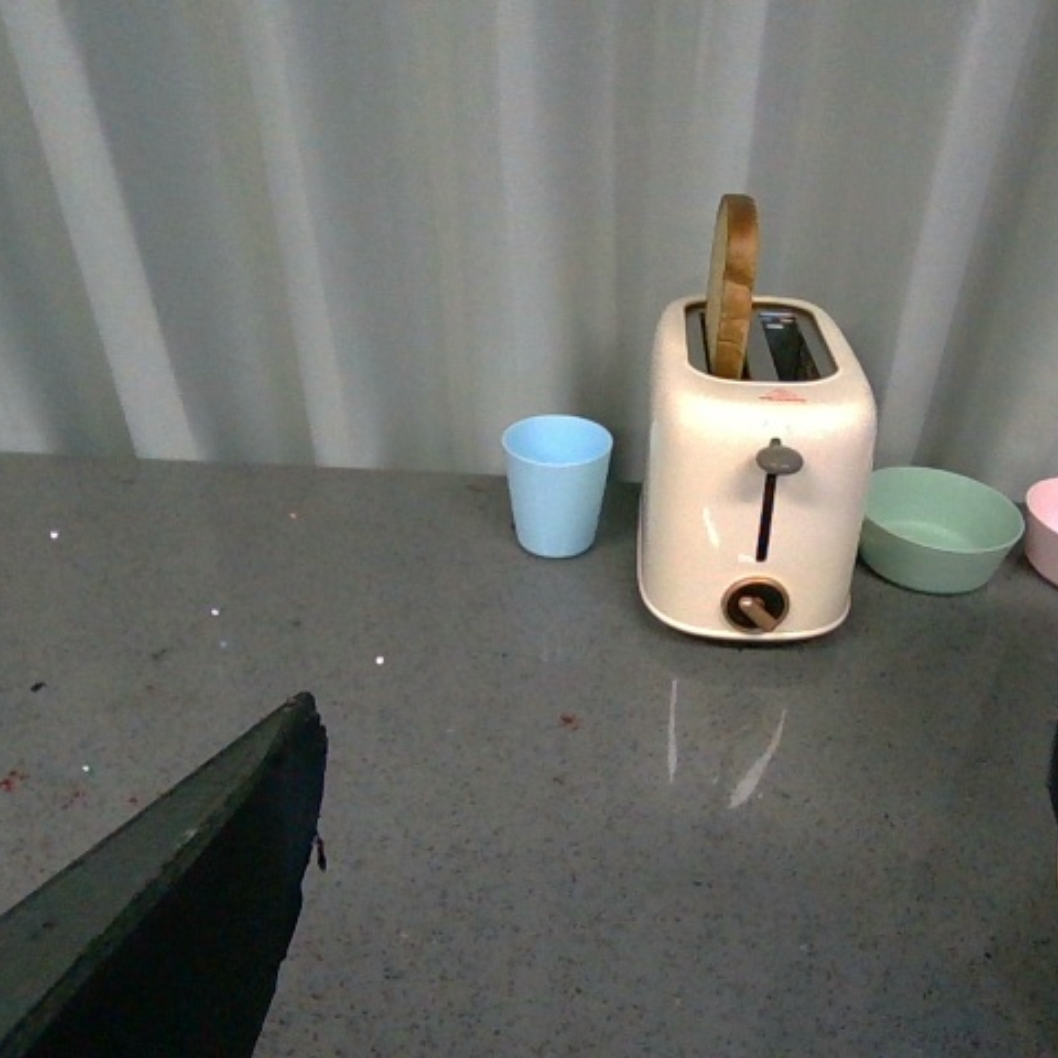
[request] narrower than 20 cm, the toaster seen at (761, 457)?
[reply] Yes.
[request] How much distance separates the camera from the toaster seen at (761, 457) (cm)?
[reply] 46.7 cm.
